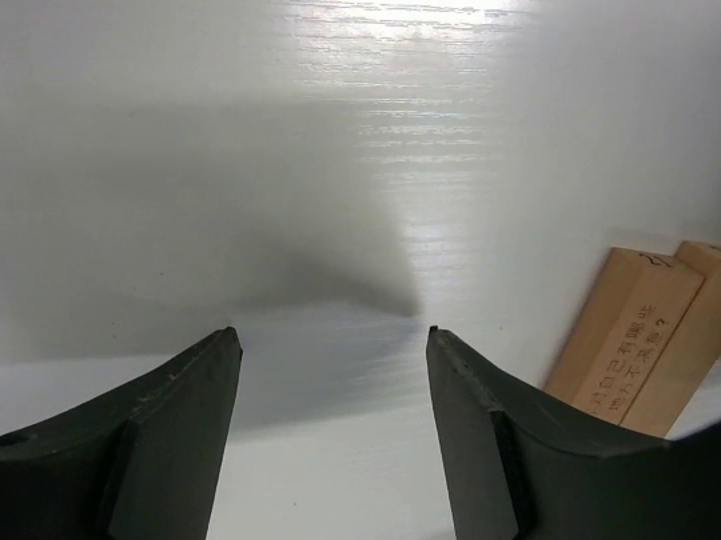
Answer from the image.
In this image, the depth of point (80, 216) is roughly 13cm.
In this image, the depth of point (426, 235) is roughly 15cm.
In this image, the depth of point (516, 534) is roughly 7cm.
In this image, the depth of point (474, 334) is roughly 17cm.
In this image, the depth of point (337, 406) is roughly 17cm.
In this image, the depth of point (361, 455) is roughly 18cm.
